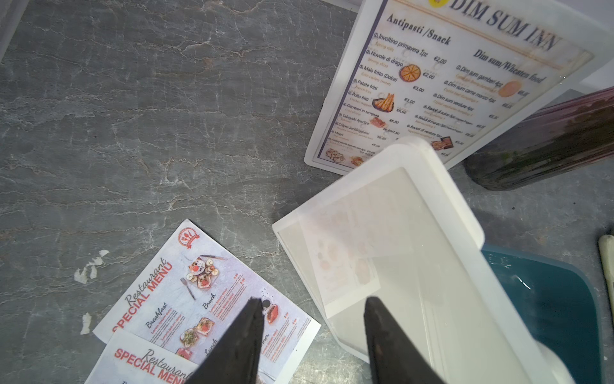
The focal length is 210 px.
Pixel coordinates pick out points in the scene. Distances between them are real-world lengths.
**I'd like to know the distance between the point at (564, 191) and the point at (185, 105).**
25.8 in

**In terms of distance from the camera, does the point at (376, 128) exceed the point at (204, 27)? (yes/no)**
No

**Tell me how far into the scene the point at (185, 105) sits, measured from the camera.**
11.2 in

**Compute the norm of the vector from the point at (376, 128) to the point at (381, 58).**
2.8 in

